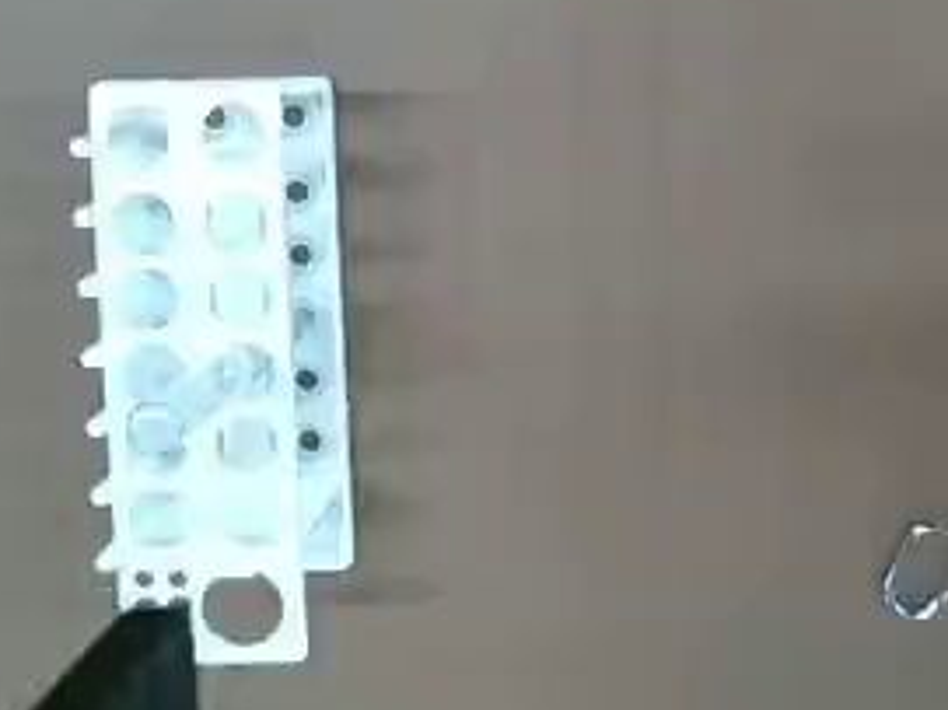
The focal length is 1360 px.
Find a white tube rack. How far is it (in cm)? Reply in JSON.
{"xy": [222, 320], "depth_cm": 50.4}
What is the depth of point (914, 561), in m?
0.625
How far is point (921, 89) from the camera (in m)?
0.600
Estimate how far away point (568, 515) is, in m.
0.616
